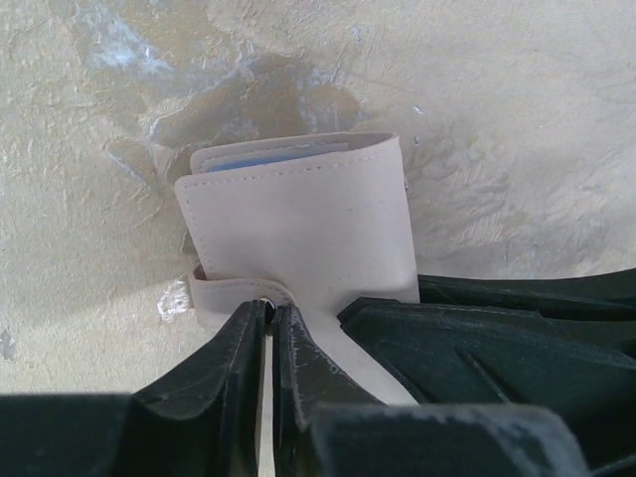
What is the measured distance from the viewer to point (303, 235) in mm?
142

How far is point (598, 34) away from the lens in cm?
23.3

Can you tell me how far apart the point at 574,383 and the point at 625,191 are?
209 mm

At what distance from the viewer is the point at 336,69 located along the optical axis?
0.169 meters

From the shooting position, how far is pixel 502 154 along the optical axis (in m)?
0.224

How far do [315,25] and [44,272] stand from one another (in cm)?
13.1

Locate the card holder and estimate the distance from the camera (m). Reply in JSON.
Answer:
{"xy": [302, 219], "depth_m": 0.140}

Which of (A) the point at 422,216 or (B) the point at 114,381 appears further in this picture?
(A) the point at 422,216

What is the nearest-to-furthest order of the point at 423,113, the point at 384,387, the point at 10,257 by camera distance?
the point at 10,257, the point at 384,387, the point at 423,113

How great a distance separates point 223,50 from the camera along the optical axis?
147 mm

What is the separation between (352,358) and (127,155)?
10.6cm

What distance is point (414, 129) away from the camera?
195 mm

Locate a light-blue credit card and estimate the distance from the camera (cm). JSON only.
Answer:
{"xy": [262, 161], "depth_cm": 14.3}

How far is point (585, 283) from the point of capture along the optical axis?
0.495ft

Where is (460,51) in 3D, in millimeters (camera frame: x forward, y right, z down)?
(194, 63, -83)

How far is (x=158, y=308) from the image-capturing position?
16.2 centimetres

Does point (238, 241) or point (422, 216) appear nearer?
point (238, 241)

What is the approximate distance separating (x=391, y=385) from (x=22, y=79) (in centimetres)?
15.9

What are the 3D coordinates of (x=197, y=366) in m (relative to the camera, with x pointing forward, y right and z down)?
(0.086, -0.025, 0.026)
